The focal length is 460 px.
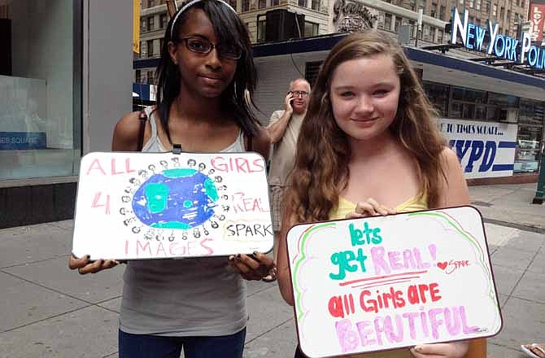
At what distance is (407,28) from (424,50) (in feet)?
5.98

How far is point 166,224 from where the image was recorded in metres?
1.46

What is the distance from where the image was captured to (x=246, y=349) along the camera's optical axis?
3326 mm

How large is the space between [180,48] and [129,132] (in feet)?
1.15

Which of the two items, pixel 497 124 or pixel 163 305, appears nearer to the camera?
pixel 163 305

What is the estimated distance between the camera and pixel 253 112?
1.83 meters

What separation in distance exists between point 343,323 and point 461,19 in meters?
13.3

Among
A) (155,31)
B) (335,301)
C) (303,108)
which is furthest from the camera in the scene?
(155,31)

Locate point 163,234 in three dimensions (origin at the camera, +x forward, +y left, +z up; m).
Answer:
(1.43, 0.34, -0.17)

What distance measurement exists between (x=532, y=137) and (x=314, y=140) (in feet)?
58.6

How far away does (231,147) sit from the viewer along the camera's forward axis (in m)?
1.66

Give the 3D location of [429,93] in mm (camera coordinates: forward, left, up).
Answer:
(12961, -4448, 2415)

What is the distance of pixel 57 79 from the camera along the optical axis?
6.96 meters

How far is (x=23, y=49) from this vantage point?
7.05m

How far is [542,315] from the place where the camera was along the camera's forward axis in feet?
13.9

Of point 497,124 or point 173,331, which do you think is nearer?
point 173,331

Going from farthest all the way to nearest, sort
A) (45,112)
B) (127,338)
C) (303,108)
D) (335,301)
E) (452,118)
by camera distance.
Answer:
(452,118)
(45,112)
(303,108)
(127,338)
(335,301)

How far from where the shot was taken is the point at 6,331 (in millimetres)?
3320

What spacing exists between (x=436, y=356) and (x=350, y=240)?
0.39 metres

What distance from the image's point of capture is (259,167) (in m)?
1.58

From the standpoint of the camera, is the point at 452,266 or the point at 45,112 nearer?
the point at 452,266

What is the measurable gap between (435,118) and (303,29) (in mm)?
14884

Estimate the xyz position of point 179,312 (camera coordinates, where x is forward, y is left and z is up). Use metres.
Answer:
(1.52, 0.31, -0.45)
